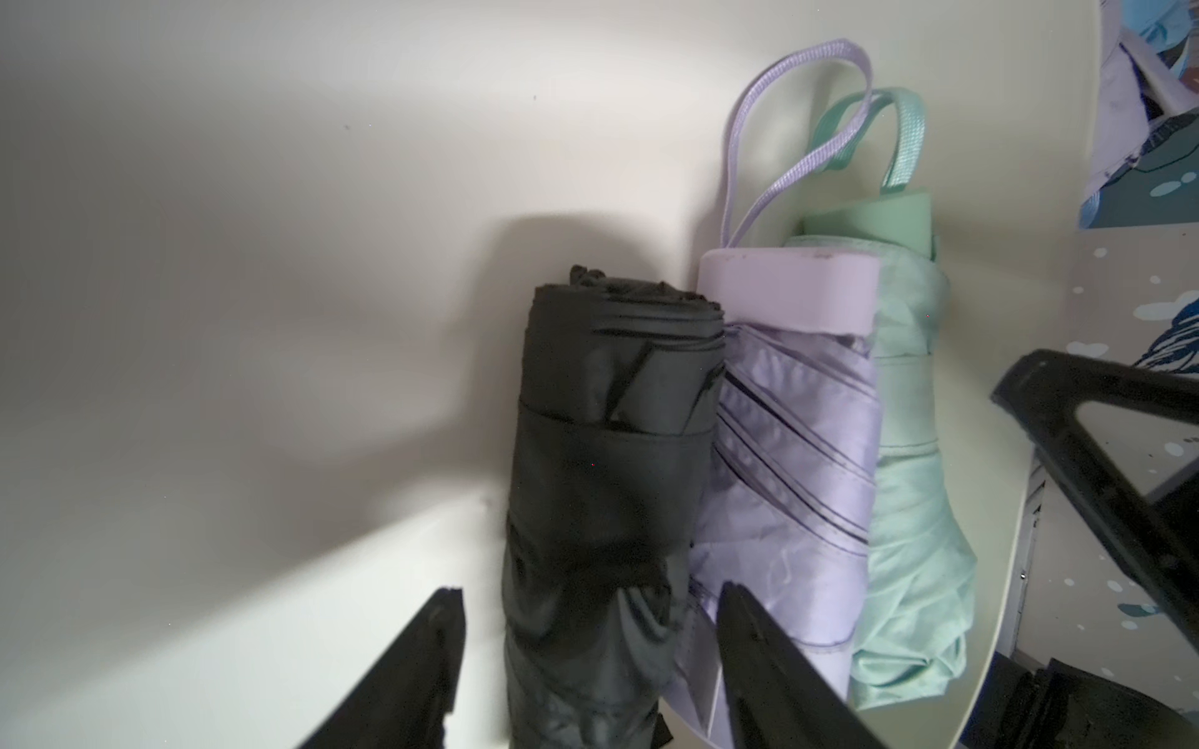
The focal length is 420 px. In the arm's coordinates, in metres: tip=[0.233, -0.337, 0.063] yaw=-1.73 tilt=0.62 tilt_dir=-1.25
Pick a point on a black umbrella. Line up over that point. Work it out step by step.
Black umbrella: pixel (622, 372)
Spot straight below the gripper: (587, 597)
Error right in the image ≈ 0.009 m
Error up in the image ≈ 0.048 m
Image right, in the arm's axes = (cos(yaw), sin(yaw)) = (cos(-1.73), sin(-1.73)) = (-0.159, -0.987)
Image up, in the arm's axes = (-sin(yaw), cos(yaw)) = (0.987, -0.159)
Move = error right · image right + error up · image up = 0.009 · (-0.159, -0.987) + 0.048 · (0.987, -0.159) = (0.046, -0.017) m
Goal = tip + move = (0.233, -0.337) + (0.046, -0.017) = (0.279, -0.354) m
Length of the move = √(0.046² + (-0.017)²) = 0.049 m
Lined up before moving (within 0.02 m)? 0.049 ≥ 0.02, so no
